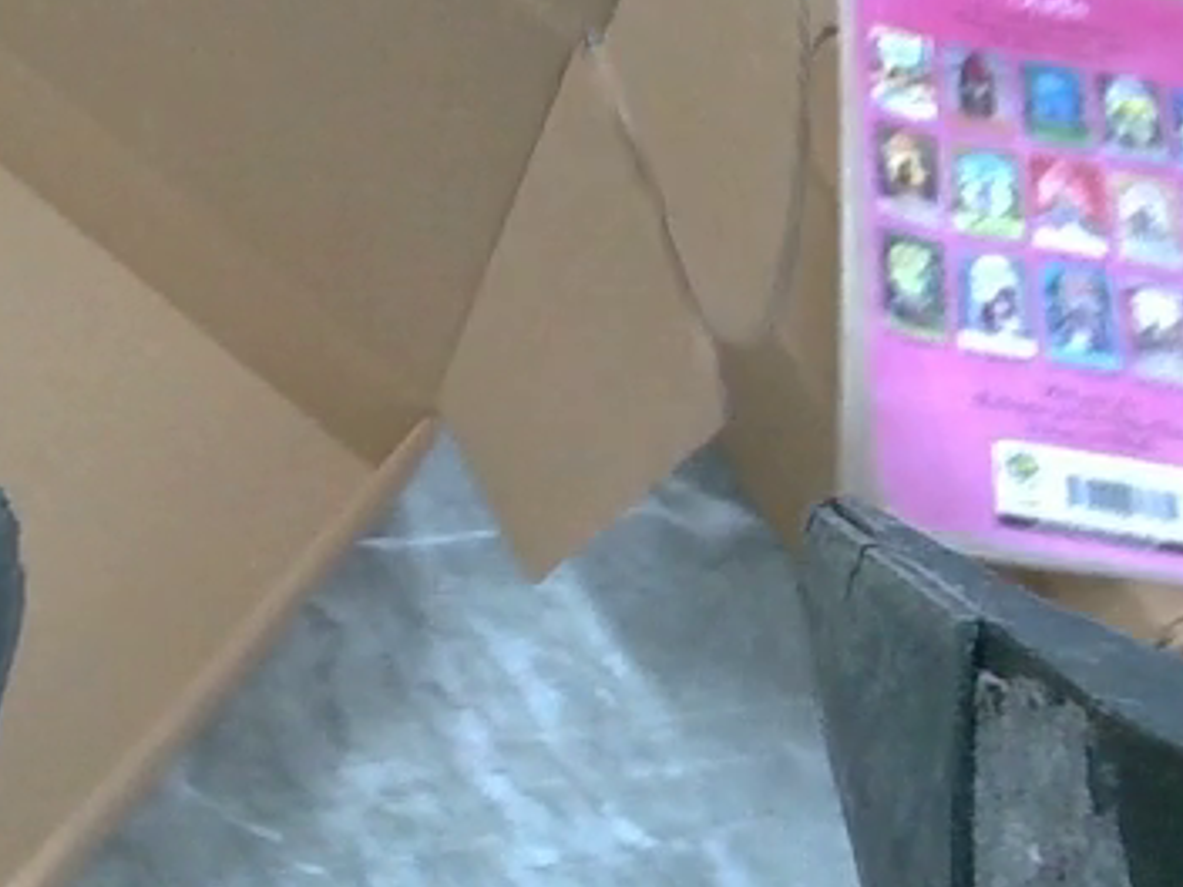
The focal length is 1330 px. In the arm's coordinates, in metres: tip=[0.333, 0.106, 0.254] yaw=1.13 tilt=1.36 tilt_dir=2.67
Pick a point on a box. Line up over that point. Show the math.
Box: at (189, 92)
Spot straight below the gripper: (315, 821)
Error right in the picture ≈ -0.043 m
Error up in the picture ≈ 0.138 m
Picture right, in the arm's axes = (cos(yaw), sin(yaw)) = (cos(1.13), sin(1.13)) = (0.427, 0.904)
Picture up, in the arm's axes = (-sin(yaw), cos(yaw)) = (-0.904, 0.427)
Move = error right · picture right + error up · picture up = -0.043 · (0.427, 0.904) + 0.138 · (-0.904, 0.427) = (-0.143, 0.020) m
Target = tip + move = (0.333, 0.106) + (-0.143, 0.020) = (0.190, 0.126) m
Length of the move = √((-0.143)² + 0.020²) = 0.144 m
Already lined up (within 0.02 m)? 0.144 ≥ 0.02, so no
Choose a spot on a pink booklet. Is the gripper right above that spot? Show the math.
Pink booklet: at (1073, 351)
Spot straight below the gripper: (315, 821)
Error right in the picture ≈ 0.190 m
Error up in the picture ≈ 0.108 m
Picture right, in the arm's axes = (cos(yaw), sin(yaw)) = (cos(1.13), sin(1.13)) = (0.427, 0.904)
Picture up, in the arm's axes = (-sin(yaw), cos(yaw)) = (-0.904, 0.427)
Move = error right · picture right + error up · picture up = 0.190 · (0.427, 0.904) + 0.108 · (-0.904, 0.427) = (-0.017, 0.218) m
Target = tip + move = (0.333, 0.106) + (-0.017, 0.218) = (0.316, 0.324) m
Length of the move = √((-0.017)² + 0.218²) = 0.219 m
Lined up (within 0.02 m)? 0.219 ≥ 0.02, so no
